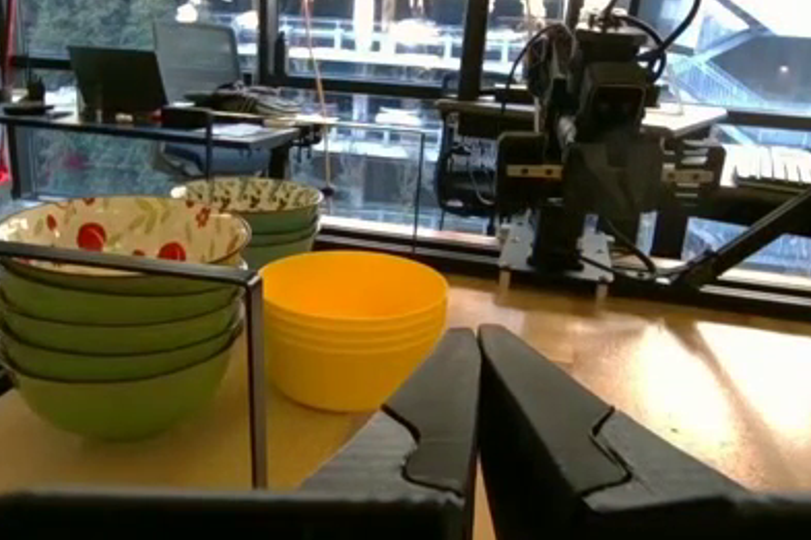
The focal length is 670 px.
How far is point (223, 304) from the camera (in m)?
0.330
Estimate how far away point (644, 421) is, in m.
0.481
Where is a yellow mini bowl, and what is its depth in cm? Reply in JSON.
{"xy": [339, 382], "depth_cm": 37.8}
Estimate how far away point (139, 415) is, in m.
0.323
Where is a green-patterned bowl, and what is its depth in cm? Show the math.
Position in the image: (50, 301)
Opposite edges: (3, 295), (213, 309)
Size in pixels = sqrt((213 - 3)^2 + (309 - 295)^2) = 210 px
Real size ≈ 9.2 cm
Depth = focal length * real size / size in pixels = 670 * 9.2 / 210 = 29.4 cm
